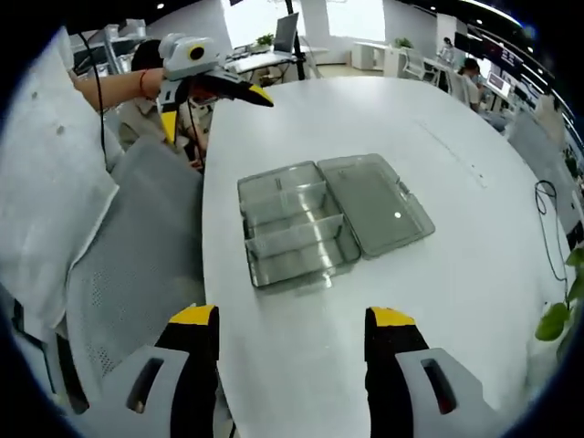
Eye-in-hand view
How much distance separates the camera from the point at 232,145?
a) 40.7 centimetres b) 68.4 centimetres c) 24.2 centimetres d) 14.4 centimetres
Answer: a)
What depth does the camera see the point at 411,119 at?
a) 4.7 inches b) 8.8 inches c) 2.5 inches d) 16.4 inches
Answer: d)
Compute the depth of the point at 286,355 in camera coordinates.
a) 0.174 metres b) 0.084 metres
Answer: a)
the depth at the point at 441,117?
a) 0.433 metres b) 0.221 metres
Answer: a)
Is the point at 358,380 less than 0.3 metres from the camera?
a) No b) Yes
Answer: b)
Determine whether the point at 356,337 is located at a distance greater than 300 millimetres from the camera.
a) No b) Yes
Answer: a)
